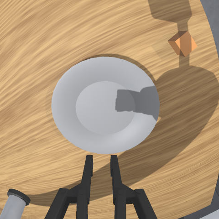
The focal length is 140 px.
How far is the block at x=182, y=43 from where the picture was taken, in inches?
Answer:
I'd estimate 6.2 in.
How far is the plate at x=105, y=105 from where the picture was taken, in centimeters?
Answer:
The depth is 21.9 cm.
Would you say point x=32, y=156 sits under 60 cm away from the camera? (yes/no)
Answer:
yes
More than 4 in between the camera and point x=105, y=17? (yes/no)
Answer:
yes
